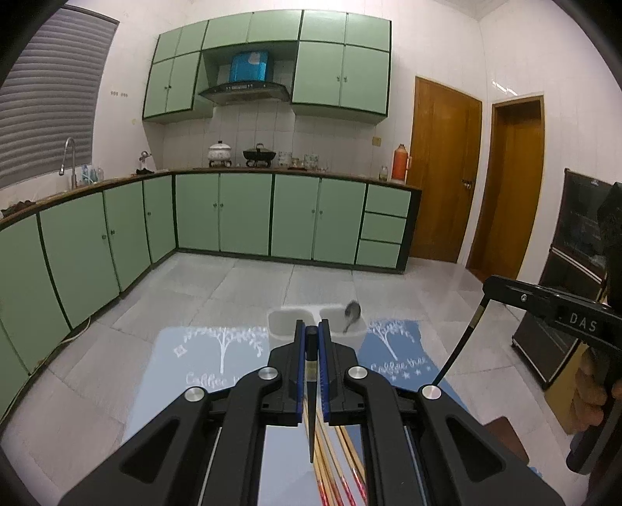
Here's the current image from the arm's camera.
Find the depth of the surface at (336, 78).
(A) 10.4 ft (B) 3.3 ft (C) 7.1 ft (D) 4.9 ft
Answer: D
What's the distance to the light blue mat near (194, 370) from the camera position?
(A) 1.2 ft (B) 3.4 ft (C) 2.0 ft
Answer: A
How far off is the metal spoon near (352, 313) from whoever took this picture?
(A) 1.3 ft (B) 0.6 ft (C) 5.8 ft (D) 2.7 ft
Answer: A
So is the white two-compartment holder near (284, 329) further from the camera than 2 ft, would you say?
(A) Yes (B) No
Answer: B
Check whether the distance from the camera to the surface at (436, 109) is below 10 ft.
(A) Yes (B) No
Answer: A
